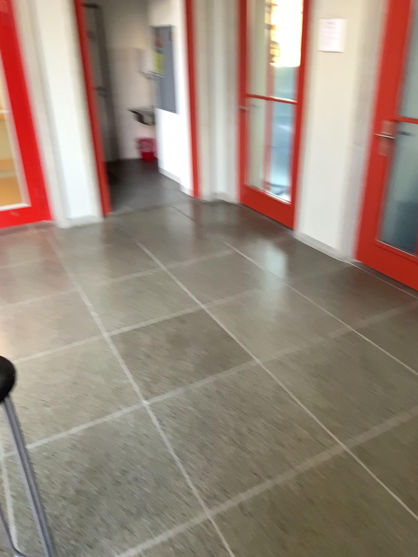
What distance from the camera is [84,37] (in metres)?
4.09

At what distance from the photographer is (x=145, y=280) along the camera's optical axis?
3498 mm

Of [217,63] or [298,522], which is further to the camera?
[217,63]

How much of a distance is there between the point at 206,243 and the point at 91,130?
61.6 inches

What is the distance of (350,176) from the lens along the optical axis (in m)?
3.44

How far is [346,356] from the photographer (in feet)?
8.62

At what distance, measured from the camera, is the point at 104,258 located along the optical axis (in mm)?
3863

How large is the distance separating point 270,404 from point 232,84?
347cm

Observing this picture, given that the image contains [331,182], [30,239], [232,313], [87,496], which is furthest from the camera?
[30,239]

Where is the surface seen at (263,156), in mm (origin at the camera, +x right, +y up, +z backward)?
(551, 1237, -4781)

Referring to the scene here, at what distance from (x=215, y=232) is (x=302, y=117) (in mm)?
1255

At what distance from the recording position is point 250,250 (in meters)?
3.96

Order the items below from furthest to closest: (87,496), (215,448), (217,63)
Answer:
1. (217,63)
2. (215,448)
3. (87,496)

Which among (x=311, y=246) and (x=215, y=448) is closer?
(x=215, y=448)

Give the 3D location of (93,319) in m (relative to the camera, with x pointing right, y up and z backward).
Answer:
(-0.76, -0.28, -3.03)

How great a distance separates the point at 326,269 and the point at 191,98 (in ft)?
7.92

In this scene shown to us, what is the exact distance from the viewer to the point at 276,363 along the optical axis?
2.59m

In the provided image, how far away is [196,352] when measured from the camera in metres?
2.69

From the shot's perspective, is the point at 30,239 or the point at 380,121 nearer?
the point at 380,121

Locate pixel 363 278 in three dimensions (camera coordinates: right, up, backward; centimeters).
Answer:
(114, -1, -345)

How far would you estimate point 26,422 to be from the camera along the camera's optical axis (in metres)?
2.23

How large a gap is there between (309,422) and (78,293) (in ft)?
6.26

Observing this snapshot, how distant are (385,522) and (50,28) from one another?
4.17m
